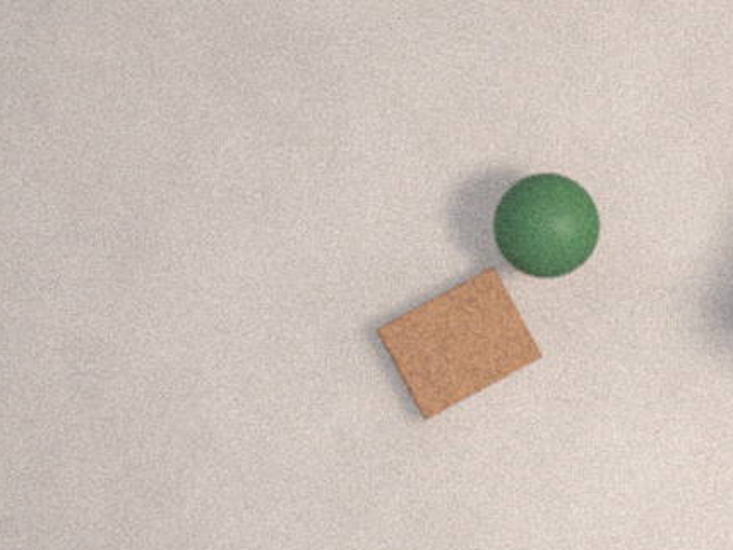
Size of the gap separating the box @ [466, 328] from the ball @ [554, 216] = 0.3 in
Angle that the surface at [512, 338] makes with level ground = 0°
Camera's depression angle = 84°
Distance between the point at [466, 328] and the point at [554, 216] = 2.4 in
